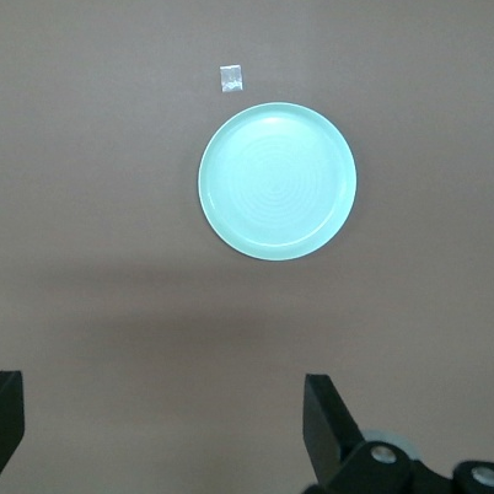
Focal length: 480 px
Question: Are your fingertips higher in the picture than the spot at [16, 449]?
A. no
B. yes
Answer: B

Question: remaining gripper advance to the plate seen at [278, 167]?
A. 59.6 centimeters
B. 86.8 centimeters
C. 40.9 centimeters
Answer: C

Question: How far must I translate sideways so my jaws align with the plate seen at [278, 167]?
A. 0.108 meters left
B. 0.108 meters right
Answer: B

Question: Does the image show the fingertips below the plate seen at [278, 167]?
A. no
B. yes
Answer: B

